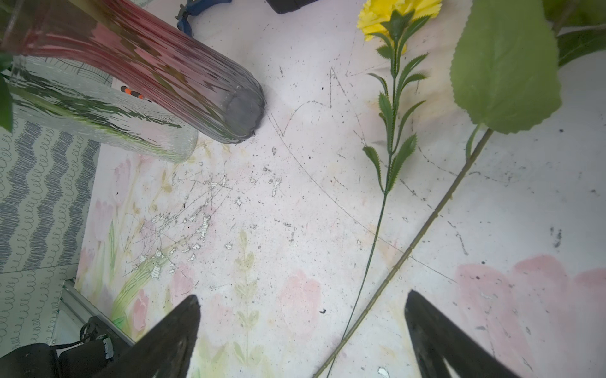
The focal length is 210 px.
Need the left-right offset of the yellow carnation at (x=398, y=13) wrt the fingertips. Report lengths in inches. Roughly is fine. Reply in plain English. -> Roughly 3 inches to the right.
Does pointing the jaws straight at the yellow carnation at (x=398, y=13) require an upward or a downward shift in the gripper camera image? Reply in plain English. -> The gripper should go up.
